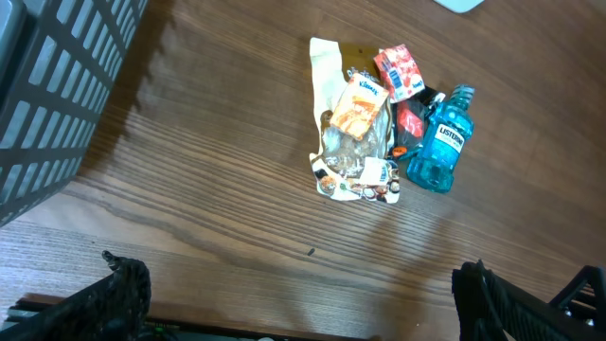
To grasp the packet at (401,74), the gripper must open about 5.0 cm.
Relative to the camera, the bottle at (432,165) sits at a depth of 46.6 cm.
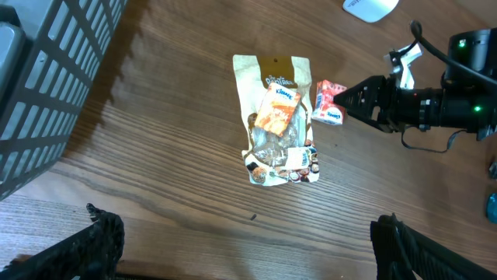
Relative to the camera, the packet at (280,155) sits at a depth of 43.1 cm.
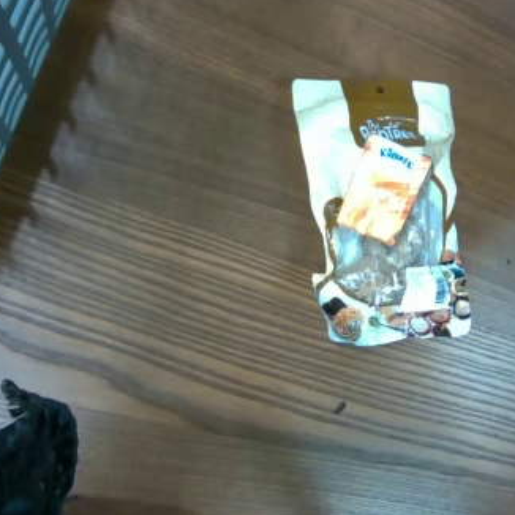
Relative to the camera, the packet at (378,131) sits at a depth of 42.5 cm.
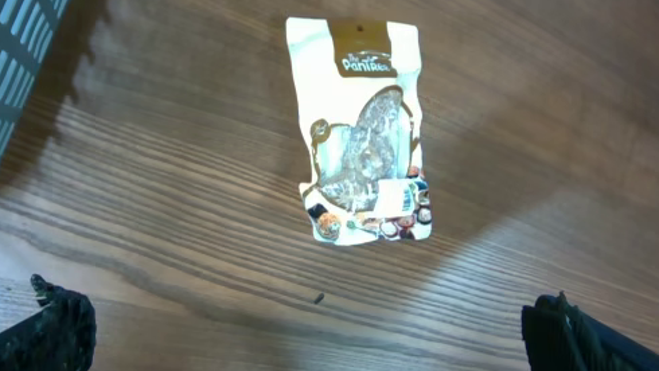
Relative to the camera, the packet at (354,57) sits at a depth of 42.8 cm.
